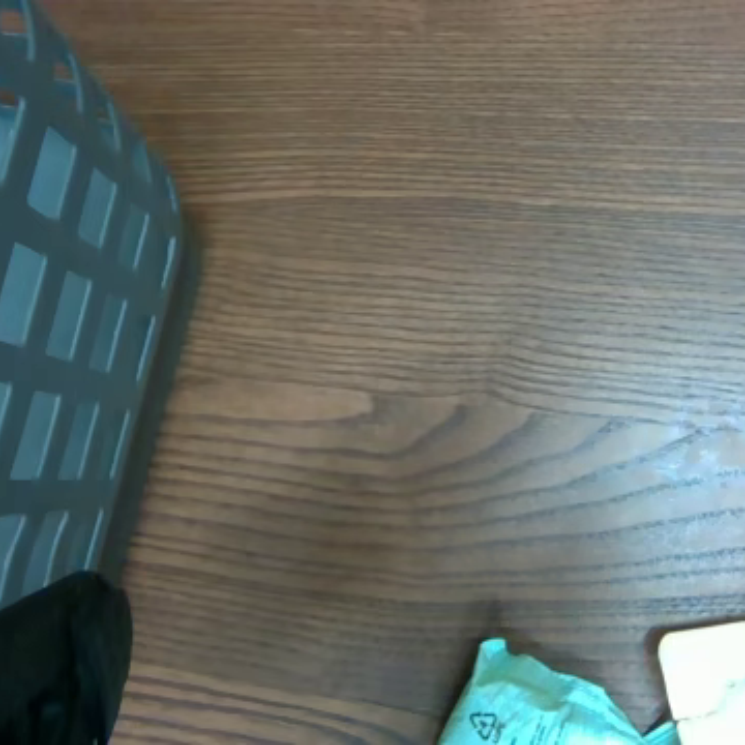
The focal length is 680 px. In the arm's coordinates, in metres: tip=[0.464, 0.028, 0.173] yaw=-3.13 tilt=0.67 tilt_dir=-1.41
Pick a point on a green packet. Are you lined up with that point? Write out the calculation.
Green packet: pixel (530, 704)
Where the gripper would land if lowered vertically: (495, 550)
Offset right in the picture ~ 0.012 m
Offset up in the picture ~ -0.052 m
Picture right, in the arm's axes = (cos(yaw), sin(yaw)) = (cos(-3.13), sin(-3.13)) = (-1.000, -0.012)
Picture up, in the arm's axes = (-sin(yaw), cos(yaw)) = (0.012, -1.000)
Move = offset right * picture right + offset up * picture up = 0.012 * (-1.000, -0.012) + (-0.052) * (0.012, -1.000) = (-0.013, 0.052) m
Goal = tip + move = (0.464, 0.028) + (-0.013, 0.052) = (0.451, 0.080) m
Distance to move = sqrt((-0.013)**2 + 0.052**2) = 0.054 m
Lined up (within 0.02 m)? 0.054 >= 0.02, so no
